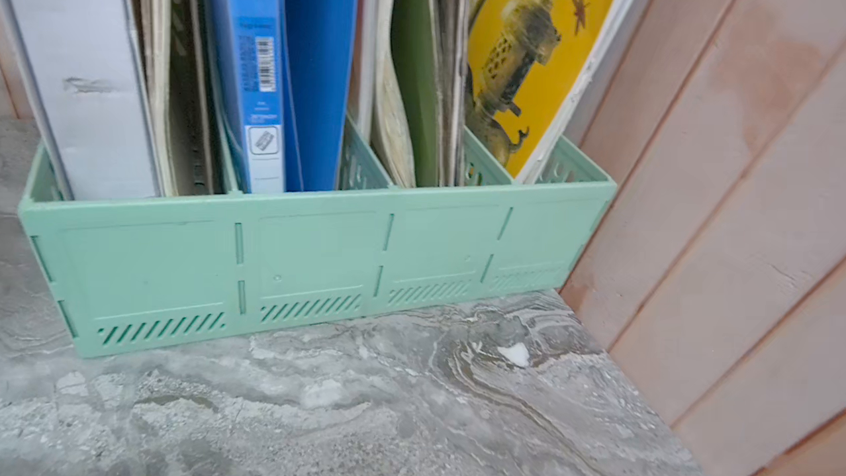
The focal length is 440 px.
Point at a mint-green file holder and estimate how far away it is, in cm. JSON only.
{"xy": [159, 271], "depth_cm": 21.8}
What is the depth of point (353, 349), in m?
0.285
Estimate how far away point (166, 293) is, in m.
0.227
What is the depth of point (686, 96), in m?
0.292
